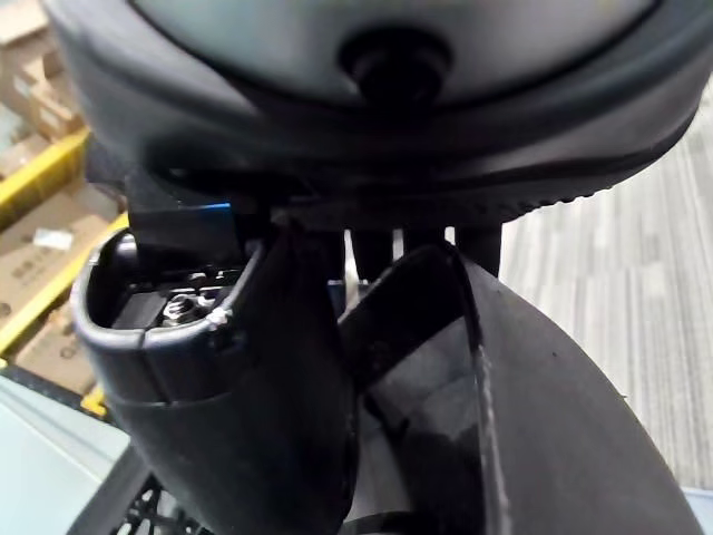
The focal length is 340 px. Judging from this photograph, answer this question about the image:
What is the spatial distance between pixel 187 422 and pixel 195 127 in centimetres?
4.8

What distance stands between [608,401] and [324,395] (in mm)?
58

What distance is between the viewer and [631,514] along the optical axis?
50 mm

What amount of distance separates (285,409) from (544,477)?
0.043 metres

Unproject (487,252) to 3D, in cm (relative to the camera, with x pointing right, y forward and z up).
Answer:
(4.0, 10.8, 0.6)

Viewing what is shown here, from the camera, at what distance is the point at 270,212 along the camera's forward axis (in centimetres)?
6.6

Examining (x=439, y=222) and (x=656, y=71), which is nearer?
(x=656, y=71)

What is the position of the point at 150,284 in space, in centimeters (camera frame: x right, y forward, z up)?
(-3.9, 6.2, -0.2)

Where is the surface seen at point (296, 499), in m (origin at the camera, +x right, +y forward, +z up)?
(-0.014, 0.069, -0.047)

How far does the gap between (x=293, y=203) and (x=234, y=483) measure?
0.054m

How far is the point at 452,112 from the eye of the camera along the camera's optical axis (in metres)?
0.055

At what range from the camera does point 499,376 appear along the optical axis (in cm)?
5.7

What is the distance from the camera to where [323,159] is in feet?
0.193

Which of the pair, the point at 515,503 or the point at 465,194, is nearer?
the point at 515,503

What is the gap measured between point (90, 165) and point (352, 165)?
0.175ft

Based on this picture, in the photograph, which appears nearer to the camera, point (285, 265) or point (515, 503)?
point (515, 503)

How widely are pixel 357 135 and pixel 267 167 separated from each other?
1.7cm

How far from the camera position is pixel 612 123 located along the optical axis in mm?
56

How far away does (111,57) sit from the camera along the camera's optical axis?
0.152 feet

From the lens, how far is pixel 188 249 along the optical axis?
6.1 cm

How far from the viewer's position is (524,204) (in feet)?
0.241
